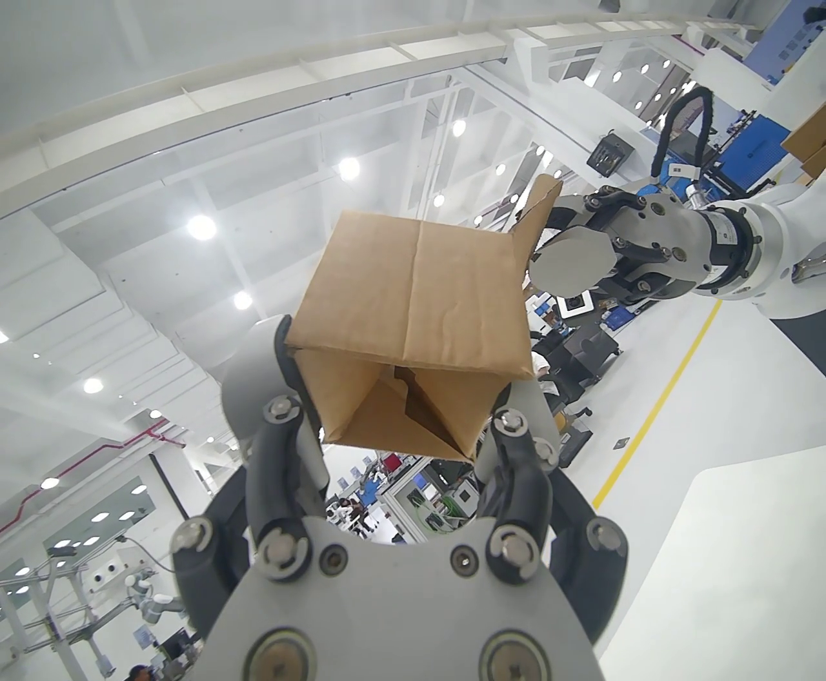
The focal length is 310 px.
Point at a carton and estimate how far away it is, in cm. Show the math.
Location: (413, 310)
Opposite edges: (307, 287), (528, 324)
Size in the image = √((528 - 307)² + (324 - 287)²) = 224 px
Actual size ≈ 8.4 cm
Depth = focal length · actual size / size in the image = 310 · 8.4 / 224 = 11.6 cm
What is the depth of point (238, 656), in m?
0.048
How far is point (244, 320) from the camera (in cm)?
480.5
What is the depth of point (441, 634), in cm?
5.2
